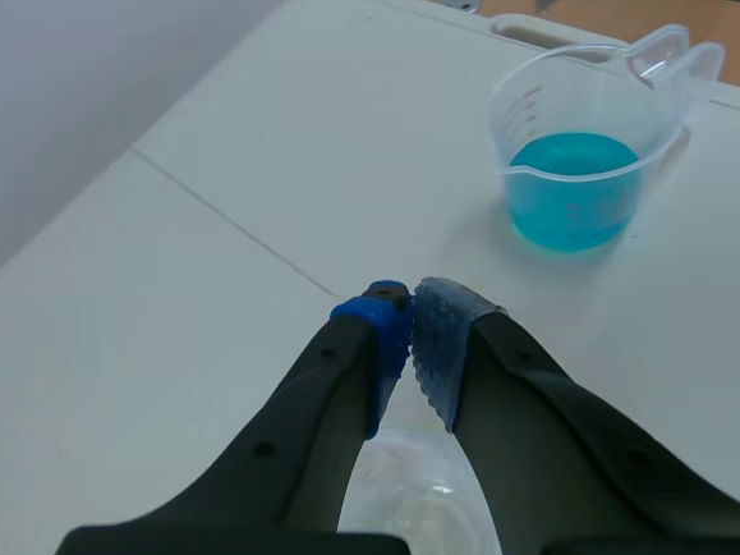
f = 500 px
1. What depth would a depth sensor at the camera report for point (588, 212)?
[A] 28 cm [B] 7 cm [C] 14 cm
[A] 28 cm
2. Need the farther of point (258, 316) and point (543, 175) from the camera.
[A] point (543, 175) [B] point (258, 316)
[B] point (258, 316)
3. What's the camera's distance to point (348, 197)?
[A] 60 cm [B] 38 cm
[B] 38 cm
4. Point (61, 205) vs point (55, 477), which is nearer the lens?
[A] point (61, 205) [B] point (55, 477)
[B] point (55, 477)
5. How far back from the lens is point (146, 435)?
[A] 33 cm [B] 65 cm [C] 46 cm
[A] 33 cm
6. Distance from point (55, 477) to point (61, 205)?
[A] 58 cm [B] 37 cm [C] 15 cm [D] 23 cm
[B] 37 cm
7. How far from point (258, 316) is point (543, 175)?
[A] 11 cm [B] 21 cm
[B] 21 cm
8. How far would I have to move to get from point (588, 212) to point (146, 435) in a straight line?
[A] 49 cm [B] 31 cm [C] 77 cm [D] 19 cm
[B] 31 cm
